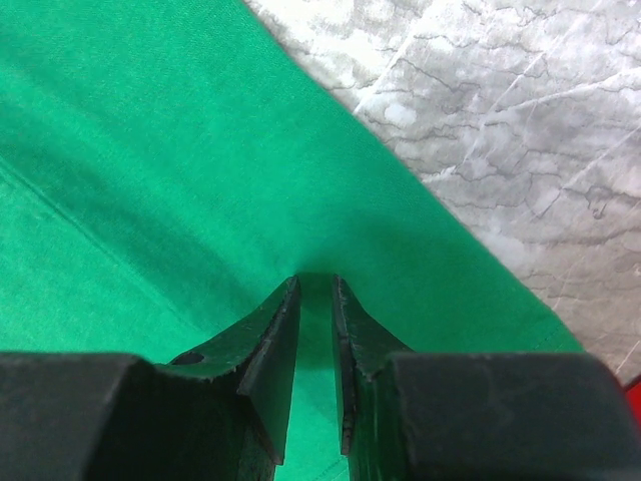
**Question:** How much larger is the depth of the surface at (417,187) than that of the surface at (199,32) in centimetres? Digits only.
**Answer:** 2.1

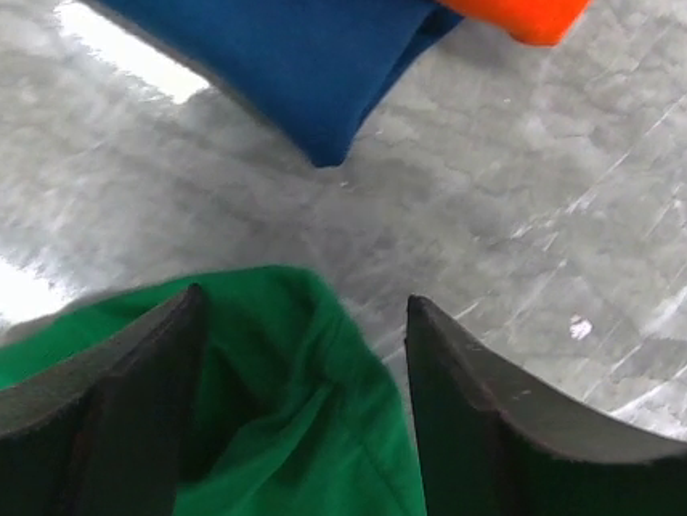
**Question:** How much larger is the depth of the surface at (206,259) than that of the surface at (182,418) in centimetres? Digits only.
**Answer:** 2.9

